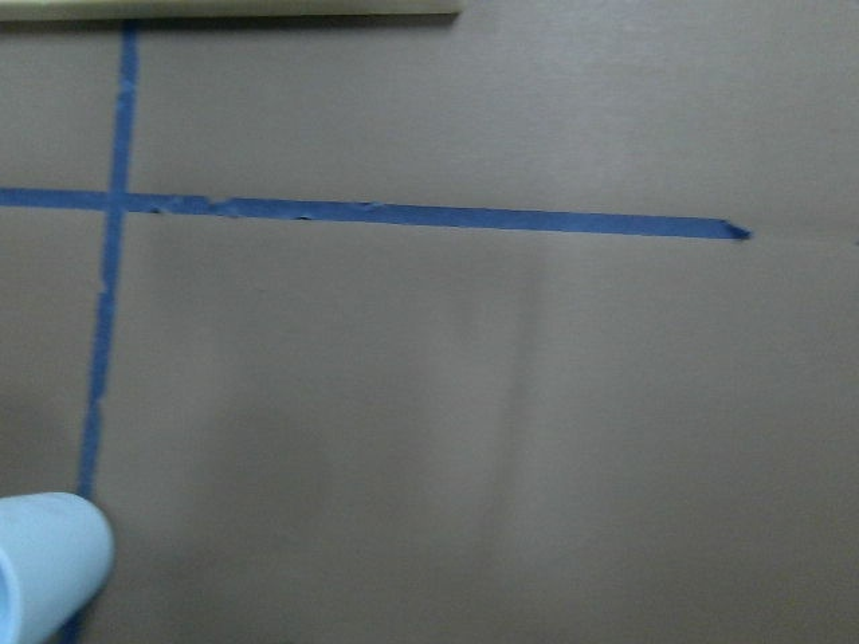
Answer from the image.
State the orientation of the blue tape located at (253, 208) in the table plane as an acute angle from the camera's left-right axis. 3 degrees.
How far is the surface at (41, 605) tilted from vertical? 8 degrees.
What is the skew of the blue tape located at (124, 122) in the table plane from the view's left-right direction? 86 degrees.
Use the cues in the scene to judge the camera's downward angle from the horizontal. 87 degrees.
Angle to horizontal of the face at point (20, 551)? 81 degrees.
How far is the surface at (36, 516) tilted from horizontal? 81 degrees.
